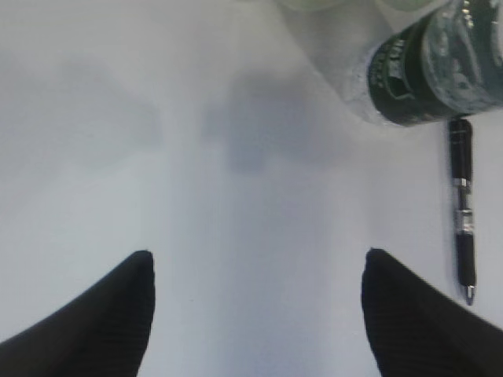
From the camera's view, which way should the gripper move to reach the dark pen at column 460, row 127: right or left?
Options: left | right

right

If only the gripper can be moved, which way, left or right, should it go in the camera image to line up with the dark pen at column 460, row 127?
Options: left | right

right

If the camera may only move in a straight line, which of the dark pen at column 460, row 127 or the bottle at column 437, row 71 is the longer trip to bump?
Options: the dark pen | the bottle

the dark pen

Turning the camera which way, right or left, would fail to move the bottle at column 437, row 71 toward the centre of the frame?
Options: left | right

left

